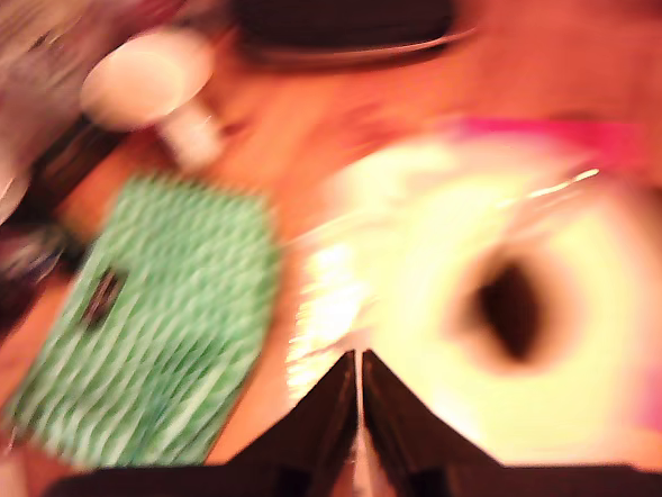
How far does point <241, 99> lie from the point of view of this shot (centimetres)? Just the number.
49
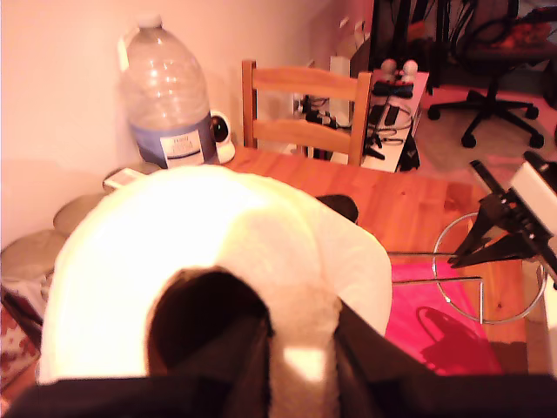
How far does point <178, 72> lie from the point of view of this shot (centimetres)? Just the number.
70
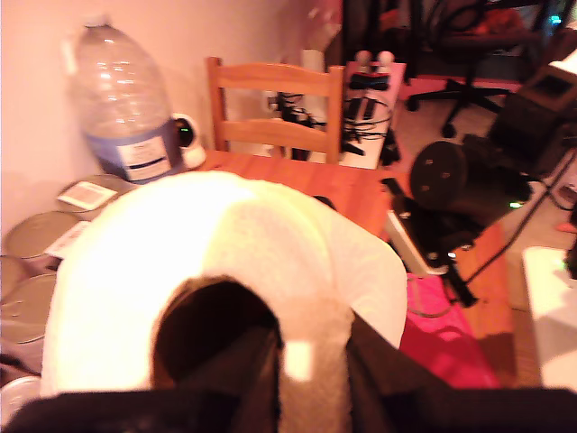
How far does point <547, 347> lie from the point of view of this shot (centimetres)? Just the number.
54
